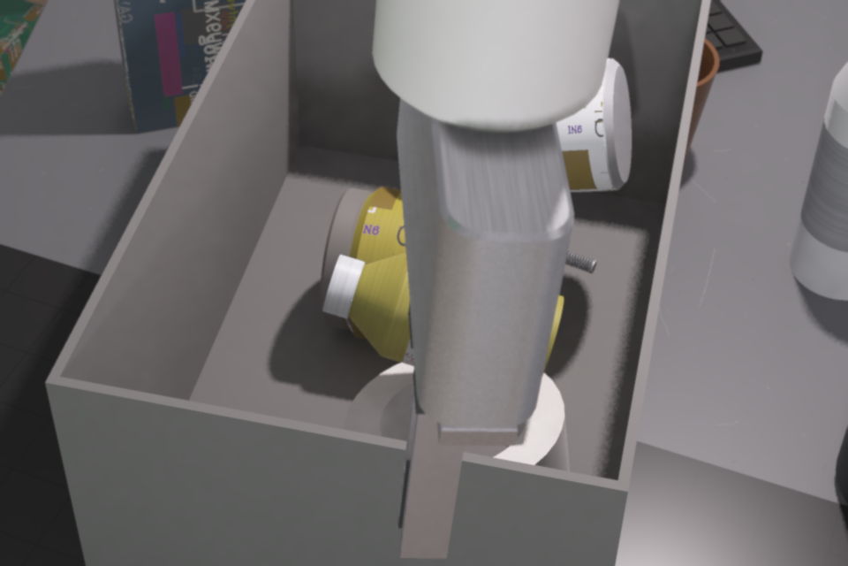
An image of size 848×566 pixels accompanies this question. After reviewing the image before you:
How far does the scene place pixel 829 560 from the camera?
33.77 inches

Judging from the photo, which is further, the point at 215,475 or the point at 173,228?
the point at 173,228

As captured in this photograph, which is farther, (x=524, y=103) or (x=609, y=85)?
(x=609, y=85)

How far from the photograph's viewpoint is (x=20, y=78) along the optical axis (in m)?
1.141

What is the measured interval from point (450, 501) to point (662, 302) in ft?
1.808

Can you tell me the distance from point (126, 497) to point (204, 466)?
0.054 m

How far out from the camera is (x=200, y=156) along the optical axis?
866 millimetres

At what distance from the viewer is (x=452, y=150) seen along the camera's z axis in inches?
13.53

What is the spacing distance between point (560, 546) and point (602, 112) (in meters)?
0.268

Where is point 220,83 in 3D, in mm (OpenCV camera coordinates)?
(-112, -109, 881)

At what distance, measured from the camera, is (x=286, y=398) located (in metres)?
0.928

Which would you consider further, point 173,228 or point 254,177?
point 254,177

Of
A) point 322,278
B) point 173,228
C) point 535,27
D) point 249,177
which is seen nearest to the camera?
point 535,27

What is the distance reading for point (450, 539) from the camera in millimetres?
725

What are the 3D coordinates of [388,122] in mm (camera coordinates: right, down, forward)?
(-24, -106, 1058)

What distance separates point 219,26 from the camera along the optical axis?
1.058m

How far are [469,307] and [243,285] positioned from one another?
0.665 meters

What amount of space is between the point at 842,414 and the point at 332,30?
39.1cm

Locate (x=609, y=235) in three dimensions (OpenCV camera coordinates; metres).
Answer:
(0.119, -0.030, 1.031)

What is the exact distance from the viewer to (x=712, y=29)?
3.844 ft

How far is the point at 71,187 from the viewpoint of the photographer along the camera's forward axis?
1.059 meters

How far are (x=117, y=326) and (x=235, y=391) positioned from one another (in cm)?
16.1

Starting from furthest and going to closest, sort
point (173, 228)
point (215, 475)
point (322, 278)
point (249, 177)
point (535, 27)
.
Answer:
point (249, 177) > point (322, 278) > point (173, 228) > point (215, 475) > point (535, 27)
